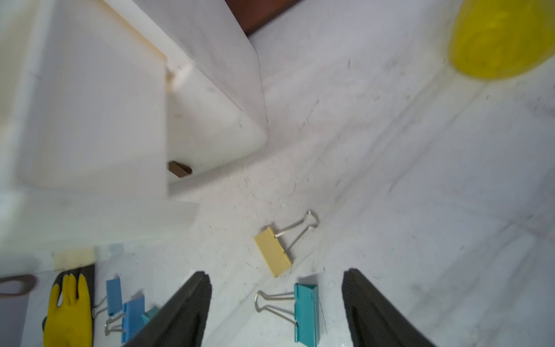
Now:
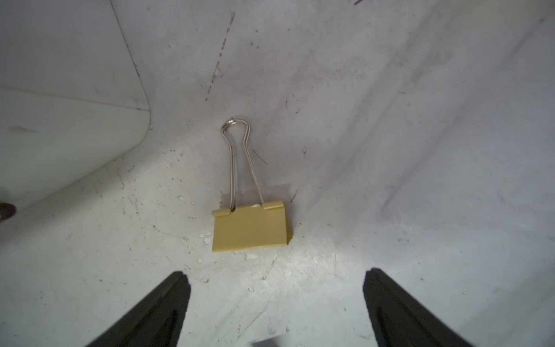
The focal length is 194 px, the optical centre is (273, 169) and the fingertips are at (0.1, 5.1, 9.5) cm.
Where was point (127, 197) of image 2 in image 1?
[243, 177]
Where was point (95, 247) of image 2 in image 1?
[214, 205]
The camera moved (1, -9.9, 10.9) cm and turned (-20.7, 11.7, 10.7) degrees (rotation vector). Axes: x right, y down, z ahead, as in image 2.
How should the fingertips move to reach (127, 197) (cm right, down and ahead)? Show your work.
Match in image 1: (243, 177)
Lens distortion: small
With the camera's turn undone = (243, 177) rotated by (20.7, -11.7, -10.7) degrees = (193, 114)
Shift in y = 114 - 197 = -83 px
Pixels from centre = 114 - 169 = -55 px
Depth = (focal length × move down - pixels from centre × move ahead) / shift = (194 × (-9.9) - (-55) × 10.9) / (-83) = (-1920.6 - (-599.5)) / (-83) = -1321.1 / (-83) = 15.9 cm
Right of the camera ≈ -12.0 cm
Down from the camera ≈ 2.1 cm
Offset = (right, down, depth) - fingertips = (-12.0, 2.1, 15.9) - (0.1, 5.1, 9.5) = (-12.1, -3.0, 6.4) cm
Between the fingers? no
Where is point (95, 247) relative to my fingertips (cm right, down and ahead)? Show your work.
Match in image 1: (214, 205)
Lens distortion: small
With the camera's turn undone = (214, 205) rotated by (20.7, -11.7, -10.7) degrees = (170, 150)
Shift in y = 150 - 247 = -97 px
Pixels from centre = 150 - 169 = -19 px
Depth = (focal length × move down - pixels from centre × move ahead) / shift = (194 × (-9.9) - (-19) × 10.9) / (-97) = (-1920.6 - (-207.1)) / (-97) = -1713.5 / (-97) = 17.7 cm
Right of the camera ≈ -16.3 cm
Down from the camera ≈ 6.6 cm
Offset = (right, down, depth) - fingertips = (-16.3, 6.6, 17.7) - (0.1, 5.1, 9.5) = (-16.4, 1.5, 8.2) cm
Between the fingers? no
